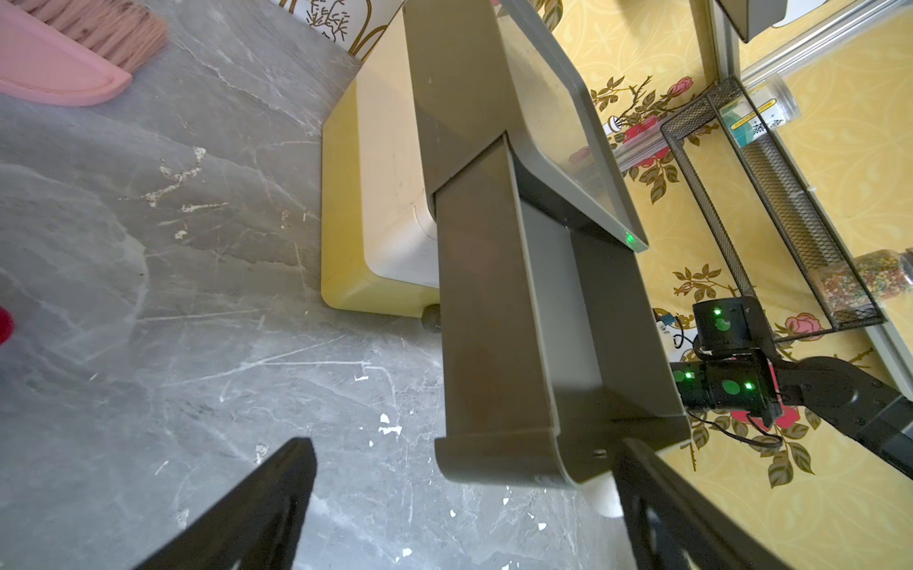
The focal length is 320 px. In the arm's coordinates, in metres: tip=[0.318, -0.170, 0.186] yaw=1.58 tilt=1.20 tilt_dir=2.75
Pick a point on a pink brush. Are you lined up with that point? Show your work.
Pink brush: at (83, 56)
Going straight down, the gripper lands at: (255, 474)
Offset right in the image ≈ -0.176 m
Offset up in the image ≈ 0.218 m
Image right, in the arm's axes = (cos(yaw), sin(yaw)) = (cos(1.58), sin(1.58)) = (-0.009, 1.000)
Image up, in the arm's axes = (-sin(yaw), cos(yaw)) = (-1.000, -0.009)
Move = offset right · image right + offset up · image up = -0.176 · (-0.009, 1.000) + 0.218 · (-1.000, -0.009) = (-0.216, -0.178) m
Goal = tip + move = (0.318, -0.170) + (-0.216, -0.178) = (0.102, -0.348) m
Length of the move = √((-0.216)² + (-0.178)²) = 0.280 m
Lined up (within 0.02 m)? 0.280 ≥ 0.02, so no
